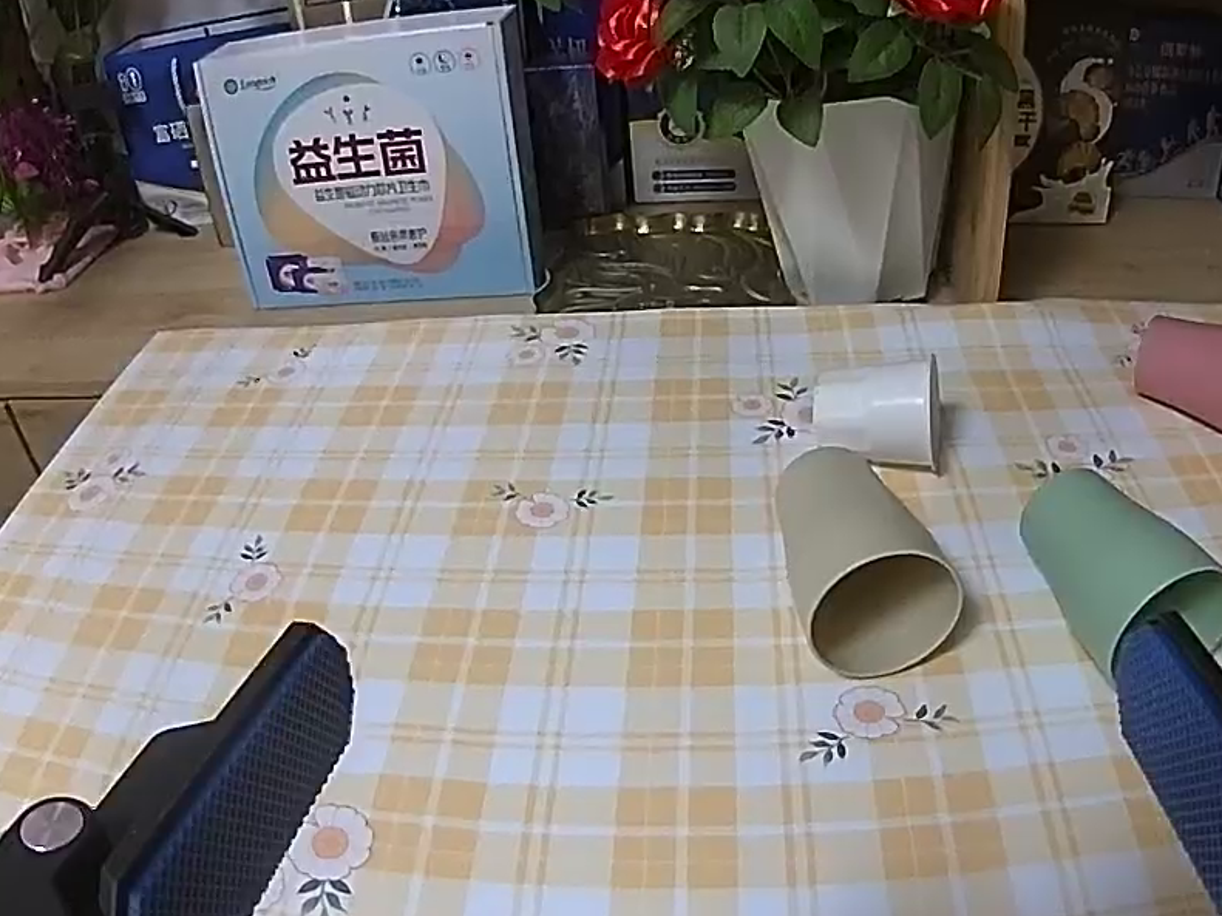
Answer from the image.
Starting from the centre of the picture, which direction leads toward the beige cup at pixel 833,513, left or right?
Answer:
right
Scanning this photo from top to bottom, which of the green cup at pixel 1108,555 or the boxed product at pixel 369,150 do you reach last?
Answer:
the green cup
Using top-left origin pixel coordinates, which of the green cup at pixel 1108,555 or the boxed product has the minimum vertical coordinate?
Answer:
the boxed product
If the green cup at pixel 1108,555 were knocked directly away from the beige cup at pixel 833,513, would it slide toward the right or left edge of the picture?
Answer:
right
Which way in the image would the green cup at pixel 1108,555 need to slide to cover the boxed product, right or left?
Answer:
left
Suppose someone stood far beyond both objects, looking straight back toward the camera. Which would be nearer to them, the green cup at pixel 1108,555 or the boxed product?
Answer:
the boxed product
